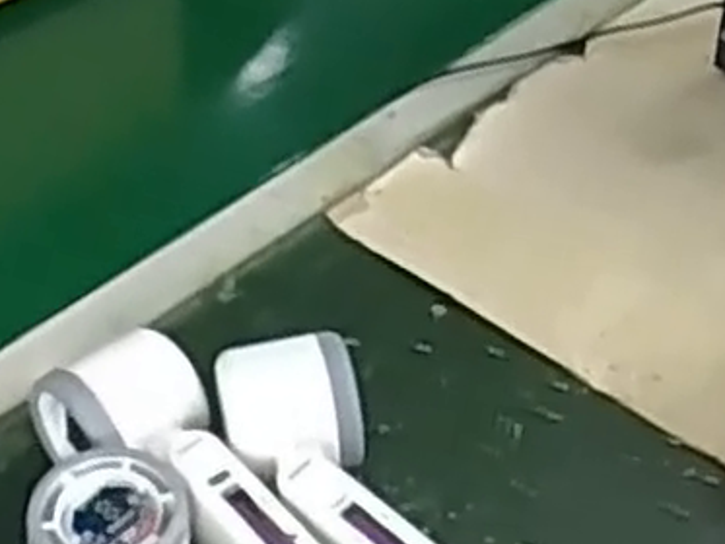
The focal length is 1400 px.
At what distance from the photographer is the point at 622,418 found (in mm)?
633

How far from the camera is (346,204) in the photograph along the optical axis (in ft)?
2.43

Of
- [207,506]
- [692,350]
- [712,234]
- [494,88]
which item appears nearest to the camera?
[207,506]

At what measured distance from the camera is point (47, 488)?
54.5 centimetres

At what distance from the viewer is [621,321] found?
0.68 m

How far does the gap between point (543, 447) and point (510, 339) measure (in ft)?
0.22

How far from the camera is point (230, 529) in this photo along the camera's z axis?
0.54 metres

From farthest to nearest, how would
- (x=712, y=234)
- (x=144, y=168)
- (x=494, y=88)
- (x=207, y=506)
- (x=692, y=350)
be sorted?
1. (x=144, y=168)
2. (x=494, y=88)
3. (x=712, y=234)
4. (x=692, y=350)
5. (x=207, y=506)

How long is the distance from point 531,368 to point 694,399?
0.08 m

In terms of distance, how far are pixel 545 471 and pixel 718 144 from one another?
0.854 feet

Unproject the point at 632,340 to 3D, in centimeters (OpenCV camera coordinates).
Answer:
(13.0, 3.3, 66.8)

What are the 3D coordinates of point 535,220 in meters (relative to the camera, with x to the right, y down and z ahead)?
(0.091, -0.027, 0.733)

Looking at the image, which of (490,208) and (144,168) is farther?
(144,168)

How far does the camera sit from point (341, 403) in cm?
58.2

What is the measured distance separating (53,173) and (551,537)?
1.653 ft

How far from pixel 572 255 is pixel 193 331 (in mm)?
197

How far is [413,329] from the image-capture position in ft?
2.22

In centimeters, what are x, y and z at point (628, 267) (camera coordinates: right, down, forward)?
(13.6, -0.2, 70.9)

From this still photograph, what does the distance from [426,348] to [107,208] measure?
15.61 inches

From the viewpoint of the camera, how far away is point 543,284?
0.70 m

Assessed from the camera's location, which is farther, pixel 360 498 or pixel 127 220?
pixel 127 220

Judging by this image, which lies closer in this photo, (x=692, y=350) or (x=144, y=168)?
(x=692, y=350)

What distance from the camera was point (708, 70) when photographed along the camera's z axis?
81.9 centimetres
